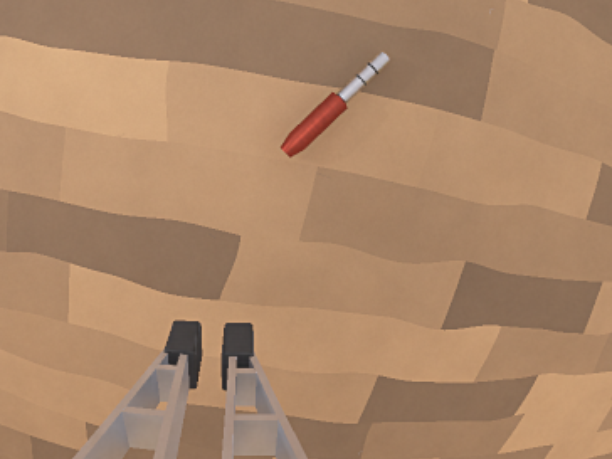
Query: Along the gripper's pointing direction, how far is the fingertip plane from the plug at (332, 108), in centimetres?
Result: 5.9 cm in the pointing direction.
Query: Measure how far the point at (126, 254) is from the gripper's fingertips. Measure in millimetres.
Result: That's about 85 mm.
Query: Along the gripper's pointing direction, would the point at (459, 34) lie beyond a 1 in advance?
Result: yes
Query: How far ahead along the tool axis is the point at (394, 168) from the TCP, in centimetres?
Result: About 6.8 cm.
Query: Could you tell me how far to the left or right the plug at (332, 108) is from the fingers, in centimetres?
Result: About 4.7 cm right, I think.
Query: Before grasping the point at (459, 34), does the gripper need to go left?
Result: no
